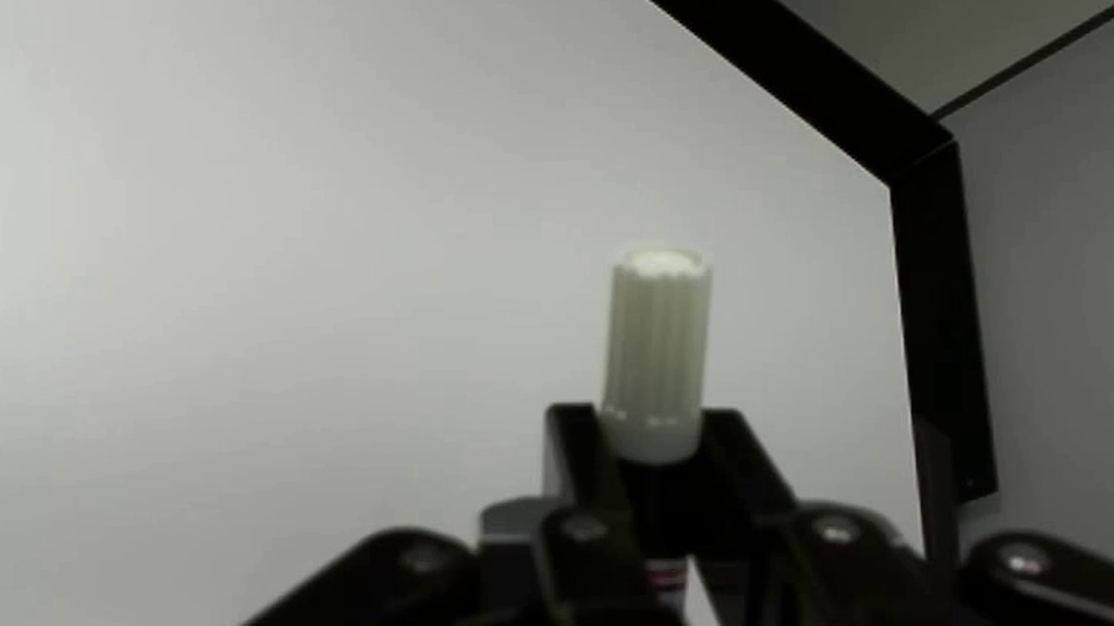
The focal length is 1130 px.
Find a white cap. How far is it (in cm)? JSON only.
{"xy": [659, 324], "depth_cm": 16.4}
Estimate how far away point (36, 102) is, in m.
0.44
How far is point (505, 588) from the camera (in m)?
0.12
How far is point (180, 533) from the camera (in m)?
0.41
